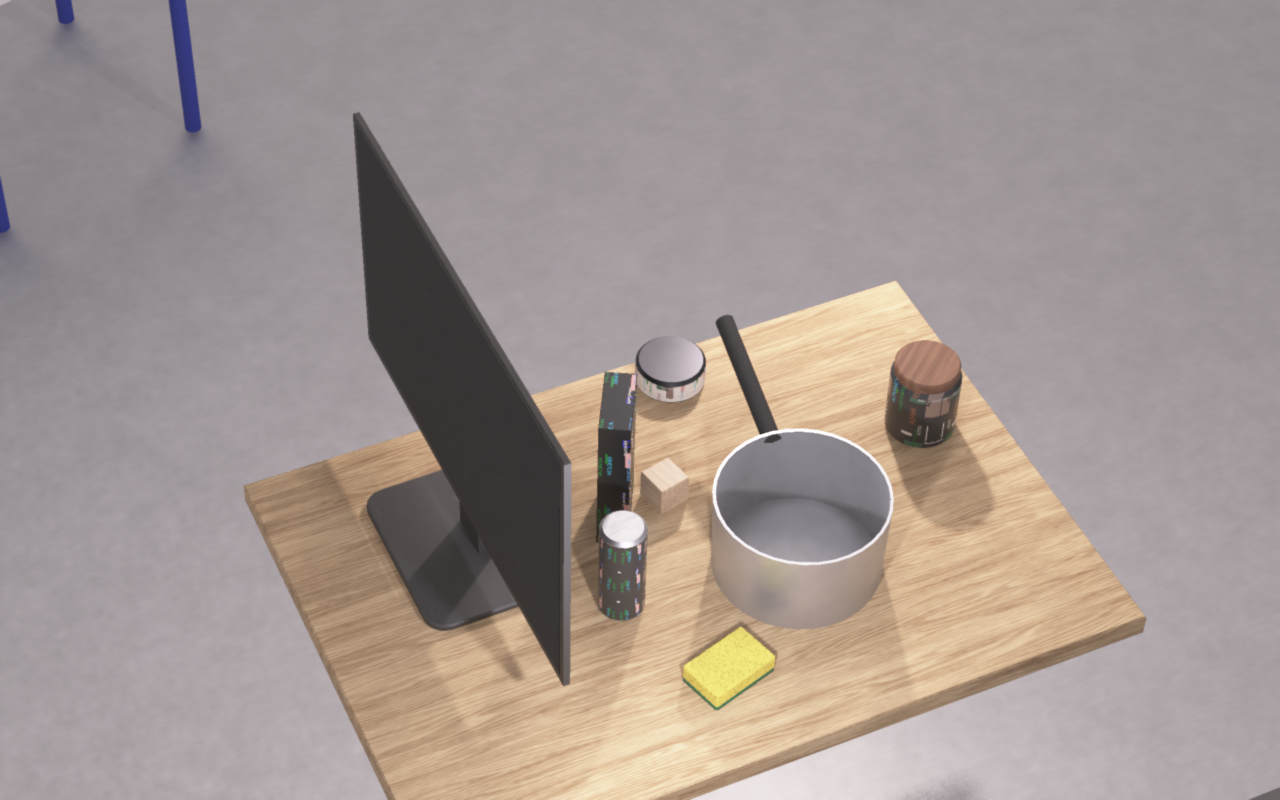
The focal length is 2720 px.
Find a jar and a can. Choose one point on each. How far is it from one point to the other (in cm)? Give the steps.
Jar: pixel (923, 394), depth: about 315.2 cm
Can: pixel (670, 369), depth: about 324.9 cm
Difference in the image plane: about 29.3 cm
Depth difference = 324.9 - 315.2 = 9.7 cm
Total distance = sqrt(difference in the image plane^2 + depth difference^2) = sqrt(29.3^2 + 9.7^2) = 30.9 cm
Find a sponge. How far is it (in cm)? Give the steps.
Location: (728, 668)
Opposite edges: (695, 691), (761, 645)
Size in pixels = sqrt((761 - 695)^2 + (691 - 645)^2) = 80 px
True size: about 9.2 cm
Distance from the camera = focal length * true size / size in pixels = 2720 * 9.2 / 80 = 312.8 cm
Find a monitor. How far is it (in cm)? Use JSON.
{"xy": [473, 428], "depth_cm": 289.1}
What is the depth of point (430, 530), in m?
3.10
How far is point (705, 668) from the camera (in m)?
2.95
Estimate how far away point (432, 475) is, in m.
3.16
